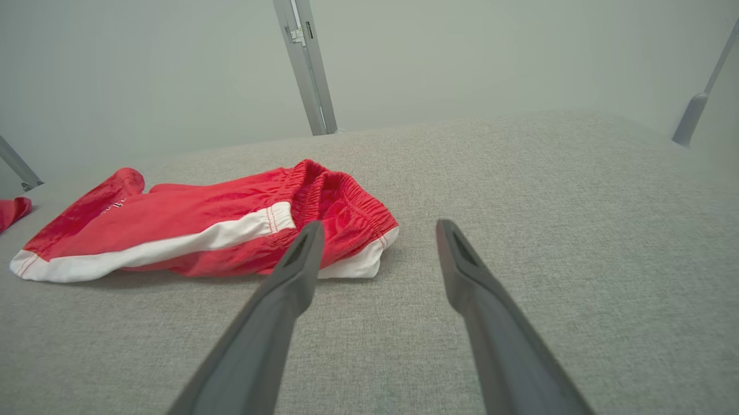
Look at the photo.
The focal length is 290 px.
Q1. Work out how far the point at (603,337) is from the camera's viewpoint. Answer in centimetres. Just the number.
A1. 15.3

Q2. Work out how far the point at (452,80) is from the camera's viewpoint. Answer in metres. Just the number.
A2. 0.694

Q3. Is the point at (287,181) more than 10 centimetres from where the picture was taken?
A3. Yes

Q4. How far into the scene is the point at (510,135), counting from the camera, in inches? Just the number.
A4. 13.8

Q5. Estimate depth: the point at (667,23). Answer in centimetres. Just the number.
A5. 59.4

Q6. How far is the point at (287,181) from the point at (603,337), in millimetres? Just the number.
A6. 234

